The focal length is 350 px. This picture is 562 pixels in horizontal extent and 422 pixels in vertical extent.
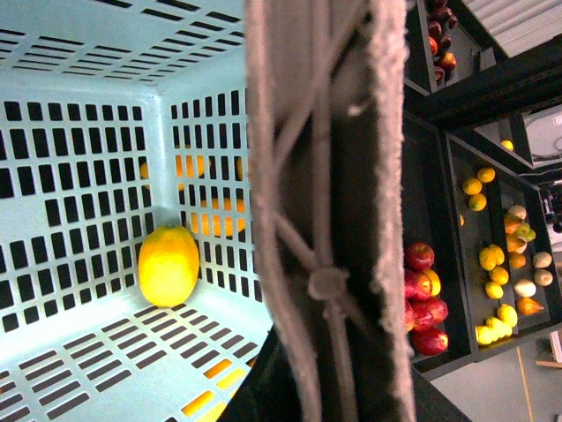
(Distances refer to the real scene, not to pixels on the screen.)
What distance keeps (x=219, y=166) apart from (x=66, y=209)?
125 mm

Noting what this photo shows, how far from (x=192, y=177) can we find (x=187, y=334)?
0.133 m

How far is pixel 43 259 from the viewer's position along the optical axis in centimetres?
27.1

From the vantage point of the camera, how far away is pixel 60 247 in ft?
0.913

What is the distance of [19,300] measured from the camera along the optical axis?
0.263 m

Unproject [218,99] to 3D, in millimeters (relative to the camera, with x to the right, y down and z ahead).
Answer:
(-49, -87, 275)

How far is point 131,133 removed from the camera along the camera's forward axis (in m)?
0.309

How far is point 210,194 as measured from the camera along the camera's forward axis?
0.988 ft

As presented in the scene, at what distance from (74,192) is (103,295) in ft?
0.302

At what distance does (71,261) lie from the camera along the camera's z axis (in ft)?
0.935

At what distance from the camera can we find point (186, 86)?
0.289 m

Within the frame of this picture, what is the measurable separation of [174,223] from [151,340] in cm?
10.6

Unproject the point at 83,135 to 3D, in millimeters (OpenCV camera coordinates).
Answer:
(-158, -60, 280)

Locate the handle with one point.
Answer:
(317, 177)

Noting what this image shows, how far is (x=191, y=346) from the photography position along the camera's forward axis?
27.2 cm
